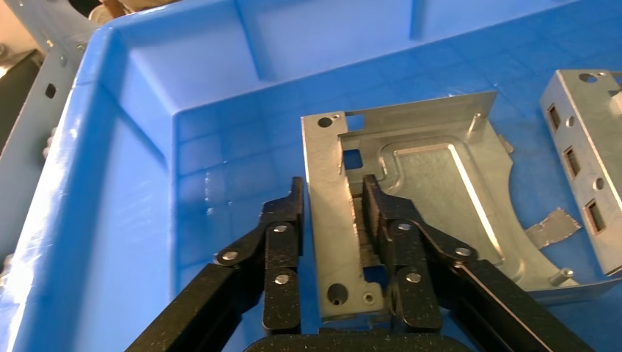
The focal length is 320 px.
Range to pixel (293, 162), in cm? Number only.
25.1
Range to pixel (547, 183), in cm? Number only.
19.6
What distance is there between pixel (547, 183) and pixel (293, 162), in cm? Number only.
17.0
